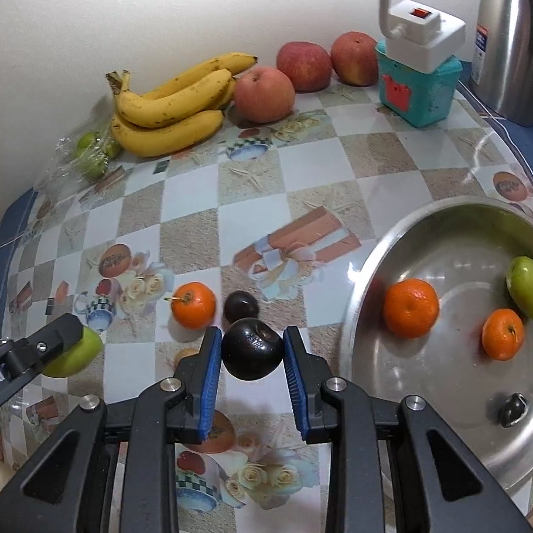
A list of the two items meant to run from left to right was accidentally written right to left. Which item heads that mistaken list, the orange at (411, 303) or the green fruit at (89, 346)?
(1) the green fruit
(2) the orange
(2)
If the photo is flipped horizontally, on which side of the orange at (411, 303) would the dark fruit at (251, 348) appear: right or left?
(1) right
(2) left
(1)
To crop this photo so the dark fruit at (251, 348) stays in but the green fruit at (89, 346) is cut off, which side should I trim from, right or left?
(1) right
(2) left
(2)
